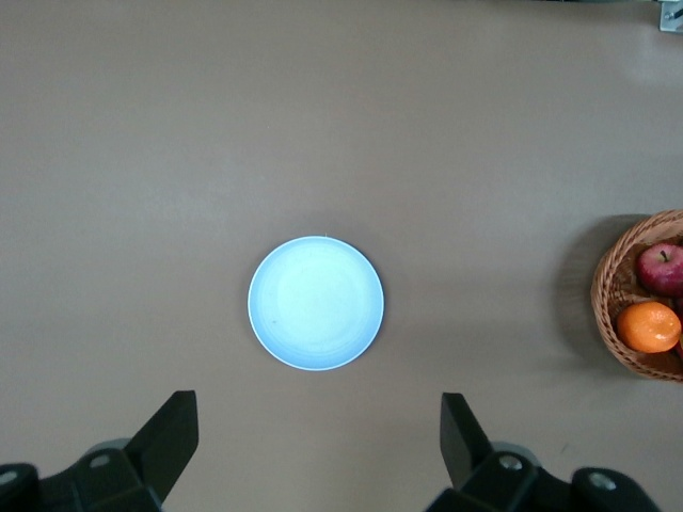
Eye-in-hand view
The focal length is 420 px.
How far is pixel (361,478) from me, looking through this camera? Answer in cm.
65.3 centimeters
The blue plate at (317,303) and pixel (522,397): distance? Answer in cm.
35.4 centimeters
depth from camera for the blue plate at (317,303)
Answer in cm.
63.0 centimeters
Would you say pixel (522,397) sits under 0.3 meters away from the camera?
nope
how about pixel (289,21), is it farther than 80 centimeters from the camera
nope
